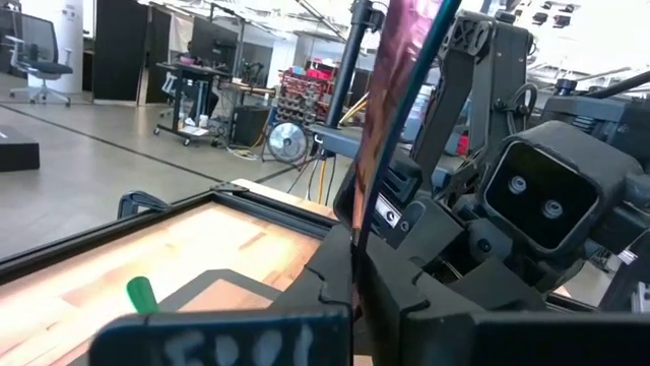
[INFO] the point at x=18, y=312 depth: 32cm
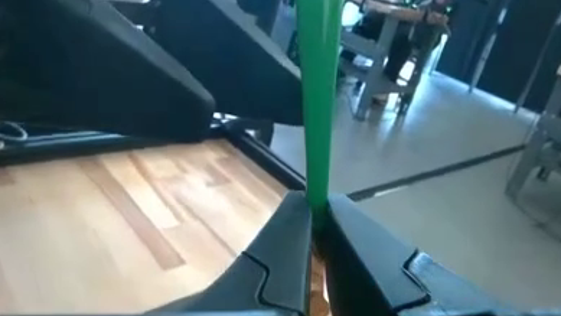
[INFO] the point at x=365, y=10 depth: 344cm
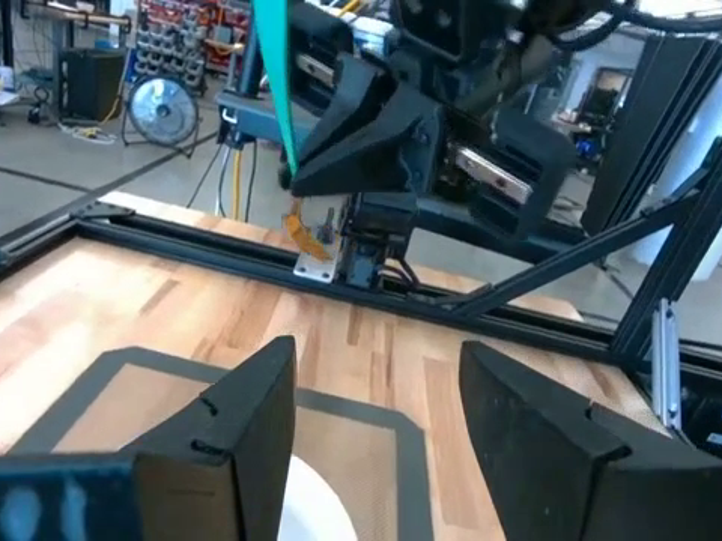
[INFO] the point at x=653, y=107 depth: 325cm
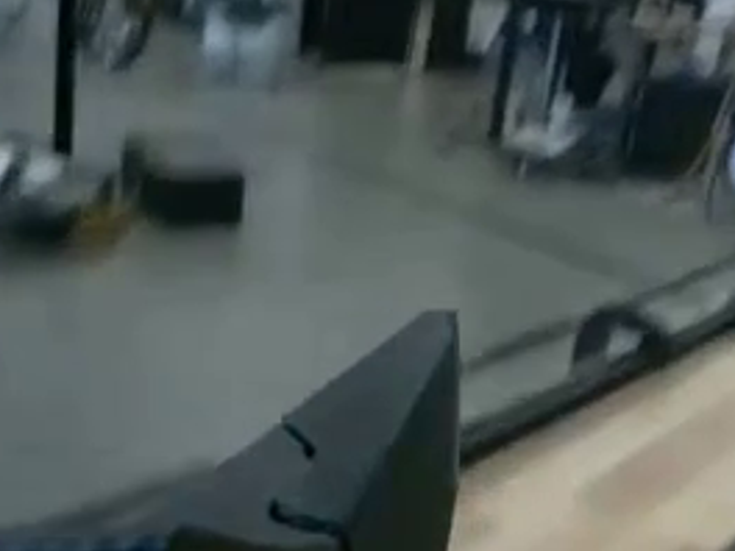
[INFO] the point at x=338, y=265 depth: 257cm
